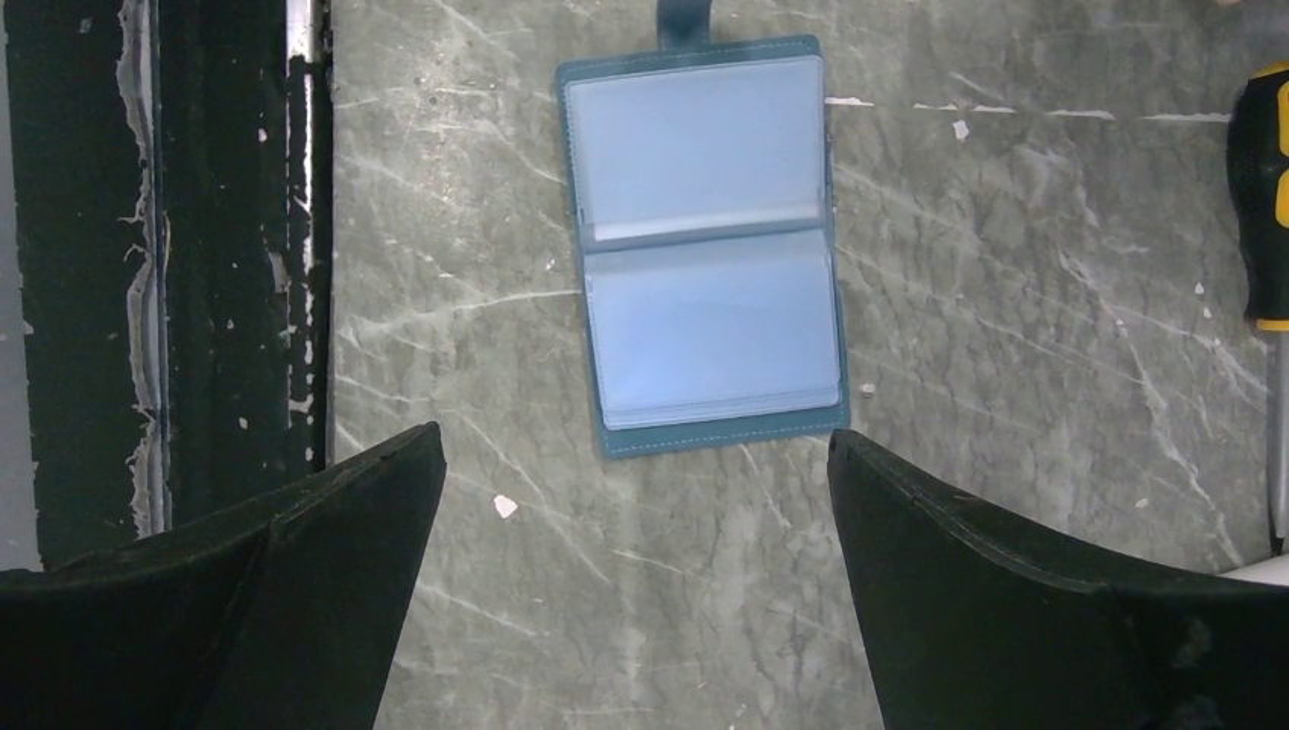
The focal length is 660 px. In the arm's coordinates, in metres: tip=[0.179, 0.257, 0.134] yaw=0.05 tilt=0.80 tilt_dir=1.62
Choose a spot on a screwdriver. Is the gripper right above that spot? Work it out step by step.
Screwdriver: pixel (1259, 247)
Spot straight below the gripper: (642, 388)
Offset right in the picture ≈ 0.245 m
Offset up in the picture ≈ 0.057 m
Picture right, in the arm's axes = (cos(yaw), sin(yaw)) = (cos(0.05), sin(0.05)) = (0.999, 0.050)
Picture up, in the arm's axes = (-sin(yaw), cos(yaw)) = (-0.050, 0.999)
Move = offset right * picture right + offset up * picture up = 0.245 * (0.999, 0.050) + 0.057 * (-0.050, 0.999) = (0.242, 0.069) m
Target = tip + move = (0.179, 0.257) + (0.242, 0.069) = (0.421, 0.326) m
Distance to move = sqrt(0.242^2 + 0.069^2) = 0.252 m
Lined up (within 0.02 m)? 0.252 >= 0.02, so no
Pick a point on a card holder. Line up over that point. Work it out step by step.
Card holder: pixel (695, 143)
Spot straight below the gripper: (642, 388)
Offset right in the picture ≈ 0.020 m
Offset up in the picture ≈ 0.093 m
Picture right, in the arm's axes = (cos(yaw), sin(yaw)) = (cos(0.05), sin(0.05)) = (0.999, 0.050)
Picture up, in the arm's axes = (-sin(yaw), cos(yaw)) = (-0.050, 0.999)
Move = offset right * picture right + offset up * picture up = 0.020 * (0.999, 0.050) + 0.093 * (-0.050, 0.999) = (0.015, 0.094) m
Target = tip + move = (0.179, 0.257) + (0.015, 0.094) = (0.194, 0.351) m
Distance to move = sqrt(0.015^2 + 0.094^2) = 0.095 m
Already lined up (within 0.02 m)? 0.095 >= 0.02, so no
